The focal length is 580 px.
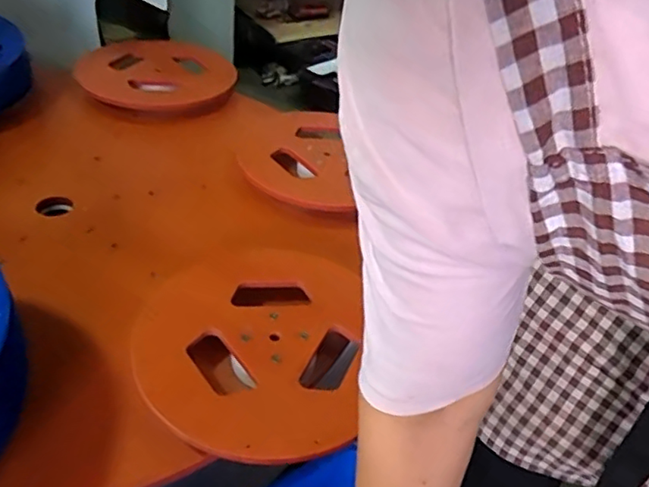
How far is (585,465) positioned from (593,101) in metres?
0.418

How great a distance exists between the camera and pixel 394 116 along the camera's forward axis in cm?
22.9

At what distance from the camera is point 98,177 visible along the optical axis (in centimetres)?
85.9

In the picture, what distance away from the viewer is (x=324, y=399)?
554 millimetres

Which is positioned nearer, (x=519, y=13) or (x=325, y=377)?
(x=519, y=13)

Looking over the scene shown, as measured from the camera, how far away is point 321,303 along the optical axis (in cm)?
65.0

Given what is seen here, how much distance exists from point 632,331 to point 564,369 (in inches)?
2.56

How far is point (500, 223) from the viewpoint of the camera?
0.766 ft

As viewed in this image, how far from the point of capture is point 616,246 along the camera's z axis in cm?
22.4

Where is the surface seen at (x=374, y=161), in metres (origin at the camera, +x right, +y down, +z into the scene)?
(0.022, -0.035, 0.250)

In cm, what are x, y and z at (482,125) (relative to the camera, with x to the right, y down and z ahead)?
(5.8, -4.3, 20.9)

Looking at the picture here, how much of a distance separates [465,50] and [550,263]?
123mm

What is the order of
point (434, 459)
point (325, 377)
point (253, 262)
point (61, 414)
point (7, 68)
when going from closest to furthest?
point (434, 459) → point (61, 414) → point (325, 377) → point (253, 262) → point (7, 68)

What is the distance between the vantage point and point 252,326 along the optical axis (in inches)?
24.58

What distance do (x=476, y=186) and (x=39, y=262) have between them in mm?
613

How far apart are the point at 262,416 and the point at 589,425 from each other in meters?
0.291

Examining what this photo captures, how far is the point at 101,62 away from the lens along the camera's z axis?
1.049 meters

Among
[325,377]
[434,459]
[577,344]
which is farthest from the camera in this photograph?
[325,377]

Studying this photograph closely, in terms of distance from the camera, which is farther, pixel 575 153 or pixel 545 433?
pixel 545 433

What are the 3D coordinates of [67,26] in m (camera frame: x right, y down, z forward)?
(-0.452, -0.384, 1.074)

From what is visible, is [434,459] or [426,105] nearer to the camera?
[426,105]

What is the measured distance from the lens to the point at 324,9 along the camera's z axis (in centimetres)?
206.3

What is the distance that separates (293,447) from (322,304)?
176 mm
